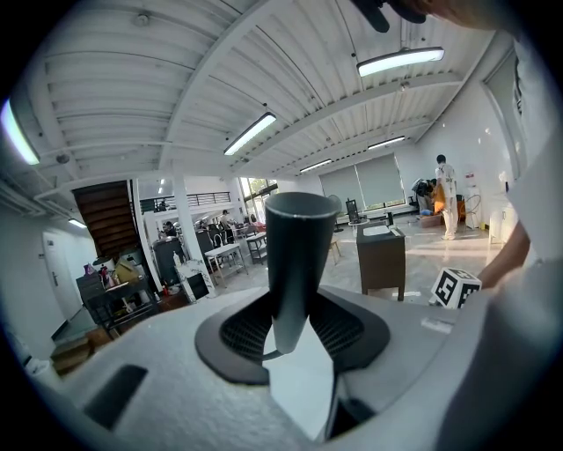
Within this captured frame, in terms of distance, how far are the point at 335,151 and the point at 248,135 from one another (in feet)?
9.56

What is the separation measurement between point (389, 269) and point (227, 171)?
12.986 ft

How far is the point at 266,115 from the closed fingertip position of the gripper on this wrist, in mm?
2040

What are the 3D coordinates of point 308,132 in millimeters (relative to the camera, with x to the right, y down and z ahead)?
(534, -2046, 2645)

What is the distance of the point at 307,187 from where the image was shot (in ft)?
18.35

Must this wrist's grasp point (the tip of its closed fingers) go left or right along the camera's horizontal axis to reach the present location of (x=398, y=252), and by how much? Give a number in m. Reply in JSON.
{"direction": "right", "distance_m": 1.055}

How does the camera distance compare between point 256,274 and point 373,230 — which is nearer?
point 373,230

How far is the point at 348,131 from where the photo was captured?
9.164 ft

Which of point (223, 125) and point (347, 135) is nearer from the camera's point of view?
point (223, 125)

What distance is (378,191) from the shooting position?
14.451 ft

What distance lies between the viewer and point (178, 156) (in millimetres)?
2097

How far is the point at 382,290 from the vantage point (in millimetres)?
1331

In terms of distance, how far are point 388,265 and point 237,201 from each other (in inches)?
247.33

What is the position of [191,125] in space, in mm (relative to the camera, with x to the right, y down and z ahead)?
(-1420, -1484, 1500)

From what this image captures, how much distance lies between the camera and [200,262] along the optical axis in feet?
6.75

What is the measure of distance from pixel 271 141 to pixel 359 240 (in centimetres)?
252.5

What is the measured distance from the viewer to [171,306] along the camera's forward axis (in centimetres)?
173.6

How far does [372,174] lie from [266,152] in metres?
3.96

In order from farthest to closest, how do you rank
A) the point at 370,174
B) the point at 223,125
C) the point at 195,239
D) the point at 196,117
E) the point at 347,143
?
the point at 370,174 > the point at 347,143 > the point at 195,239 > the point at 223,125 > the point at 196,117

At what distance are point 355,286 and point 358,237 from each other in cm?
77.3

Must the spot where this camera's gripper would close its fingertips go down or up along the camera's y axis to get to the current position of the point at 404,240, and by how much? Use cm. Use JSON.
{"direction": "down", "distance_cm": 10.2}

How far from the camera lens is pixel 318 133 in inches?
108.05

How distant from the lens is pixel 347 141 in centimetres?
329.2

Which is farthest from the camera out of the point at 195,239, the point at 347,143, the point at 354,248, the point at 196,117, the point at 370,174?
the point at 370,174

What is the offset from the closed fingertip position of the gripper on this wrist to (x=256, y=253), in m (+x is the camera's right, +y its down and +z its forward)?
(-0.842, 0.843, 3.707)

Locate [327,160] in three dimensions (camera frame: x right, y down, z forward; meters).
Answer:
(1.442, -2.089, 4.107)
